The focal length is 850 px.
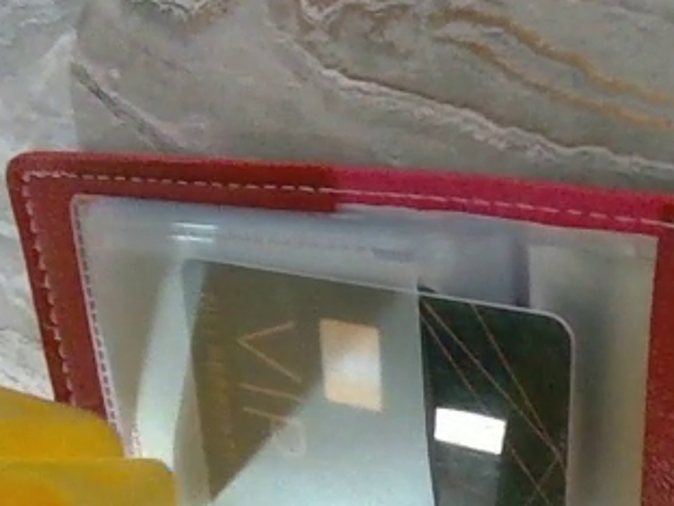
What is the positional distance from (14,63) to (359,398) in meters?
0.079

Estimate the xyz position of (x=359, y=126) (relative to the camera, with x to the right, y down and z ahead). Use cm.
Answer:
(0.3, -1.6, 10.8)

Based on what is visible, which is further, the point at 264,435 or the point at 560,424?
the point at 264,435

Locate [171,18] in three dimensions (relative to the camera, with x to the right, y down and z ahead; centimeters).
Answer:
(-2.2, -3.1, 12.2)

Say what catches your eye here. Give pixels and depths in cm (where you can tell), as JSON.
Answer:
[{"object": "dark card", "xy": [504, 465], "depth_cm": 10.1}, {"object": "clear pocket", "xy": [126, 280]}]

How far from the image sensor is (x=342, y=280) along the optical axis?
0.356 ft

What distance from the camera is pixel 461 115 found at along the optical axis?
0.100 meters

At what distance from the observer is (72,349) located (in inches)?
5.63

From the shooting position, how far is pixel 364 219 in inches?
4.19

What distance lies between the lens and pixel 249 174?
116 millimetres

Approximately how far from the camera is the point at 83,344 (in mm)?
141

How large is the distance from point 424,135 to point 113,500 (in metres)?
0.059

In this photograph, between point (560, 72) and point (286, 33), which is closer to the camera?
point (560, 72)

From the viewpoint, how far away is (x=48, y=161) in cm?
13.8

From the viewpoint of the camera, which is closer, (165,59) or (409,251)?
(409,251)

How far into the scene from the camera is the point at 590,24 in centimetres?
8.8

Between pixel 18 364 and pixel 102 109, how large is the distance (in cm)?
6.0
